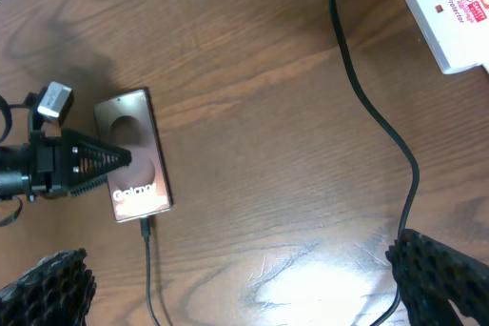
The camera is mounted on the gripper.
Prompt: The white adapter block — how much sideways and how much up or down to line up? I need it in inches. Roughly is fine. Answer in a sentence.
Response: In the wrist camera view, aligning the jaws with the white adapter block takes a move of 8in right and 3in up.

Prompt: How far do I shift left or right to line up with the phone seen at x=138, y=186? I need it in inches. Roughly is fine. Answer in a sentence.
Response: To line the gripper up with the phone, it needs to move 5in left.

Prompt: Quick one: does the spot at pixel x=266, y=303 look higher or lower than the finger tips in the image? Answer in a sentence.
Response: In the image, the spot at pixel x=266, y=303 appears lower than the finger tips.

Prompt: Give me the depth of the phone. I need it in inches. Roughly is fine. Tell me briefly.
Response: The range from the camera to the phone is 16in.

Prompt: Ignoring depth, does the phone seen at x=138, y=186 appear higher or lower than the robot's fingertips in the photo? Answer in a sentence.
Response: In the photo, the phone seen at x=138, y=186 appears higher than the robot's fingertips.

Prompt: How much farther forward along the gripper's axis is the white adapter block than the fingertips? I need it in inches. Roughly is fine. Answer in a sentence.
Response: The gripper's remaining advance to be level with the white adapter block is 9in.

